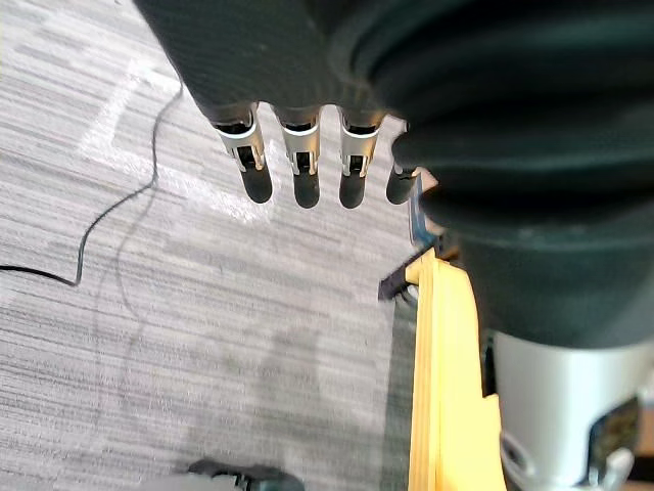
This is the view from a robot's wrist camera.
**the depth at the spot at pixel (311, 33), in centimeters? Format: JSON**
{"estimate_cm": 6.1}

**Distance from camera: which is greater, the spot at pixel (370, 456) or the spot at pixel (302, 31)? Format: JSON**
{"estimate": "spot at pixel (370, 456)"}

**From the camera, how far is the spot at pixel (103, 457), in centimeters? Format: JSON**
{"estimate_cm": 46.3}

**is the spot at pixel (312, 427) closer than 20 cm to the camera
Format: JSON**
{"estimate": false}

